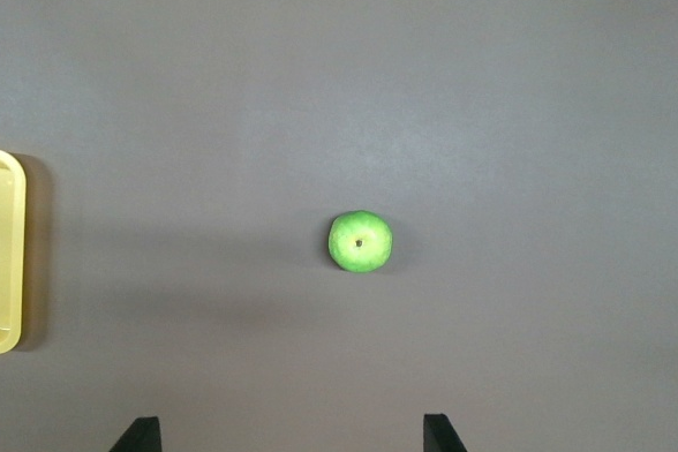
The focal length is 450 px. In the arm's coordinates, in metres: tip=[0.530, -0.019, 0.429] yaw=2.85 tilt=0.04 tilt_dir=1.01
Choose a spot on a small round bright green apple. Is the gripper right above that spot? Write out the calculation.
Small round bright green apple: pixel (361, 239)
Going straight down, the gripper lands at: (313, 257)
Gap right in the image ≈ 0.058 m
Gap up in the image ≈ 0.030 m
Image right, in the arm's axes = (cos(yaw), sin(yaw)) = (cos(2.85), sin(2.85)) = (-0.958, 0.287)
Image up, in the arm's axes = (-sin(yaw), cos(yaw)) = (-0.287, -0.958)
Move = gap right * image right + gap up * image up = 0.058 * (-0.958, 0.287) + 0.030 * (-0.287, -0.958) = (-0.064, -0.012) m
New position = tip + move = (0.530, -0.019) + (-0.064, -0.012) = (0.466, -0.031) m
Length of the move = sqrt((-0.064)^2 + (-0.012)^2) = 0.065 m
Lined up (within 0.02 m)? 0.065 >= 0.02, so no
